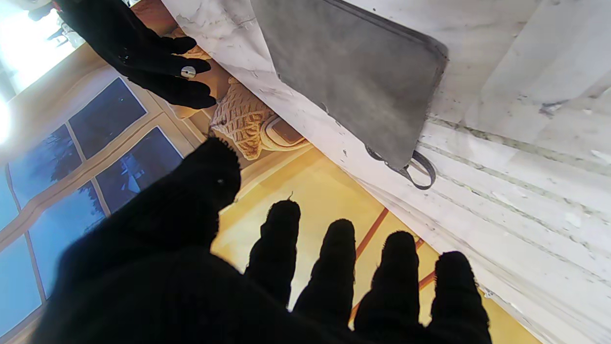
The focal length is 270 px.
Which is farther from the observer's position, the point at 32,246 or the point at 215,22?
the point at 32,246

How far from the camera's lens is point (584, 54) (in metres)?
0.13

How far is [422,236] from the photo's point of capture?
507 mm

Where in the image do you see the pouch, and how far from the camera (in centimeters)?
(349, 69), 28.4 centimeters

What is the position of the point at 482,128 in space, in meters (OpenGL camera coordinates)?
(0.137, 0.034, -0.206)

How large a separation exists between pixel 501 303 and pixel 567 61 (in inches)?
18.09

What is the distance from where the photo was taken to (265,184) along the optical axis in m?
0.61

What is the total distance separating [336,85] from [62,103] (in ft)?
3.19

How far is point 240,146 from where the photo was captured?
669 millimetres

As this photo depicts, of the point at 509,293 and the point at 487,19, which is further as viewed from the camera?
the point at 509,293

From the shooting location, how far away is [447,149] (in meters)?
0.26

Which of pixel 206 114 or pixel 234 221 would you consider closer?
pixel 234 221

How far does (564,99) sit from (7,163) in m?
1.21

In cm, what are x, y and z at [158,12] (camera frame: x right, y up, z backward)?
(-48.5, 52.5, -87.4)

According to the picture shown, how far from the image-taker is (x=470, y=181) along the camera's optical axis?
26.5cm

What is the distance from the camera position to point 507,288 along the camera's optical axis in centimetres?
37.7

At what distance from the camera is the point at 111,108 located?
792 millimetres

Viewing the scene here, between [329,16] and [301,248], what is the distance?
415mm
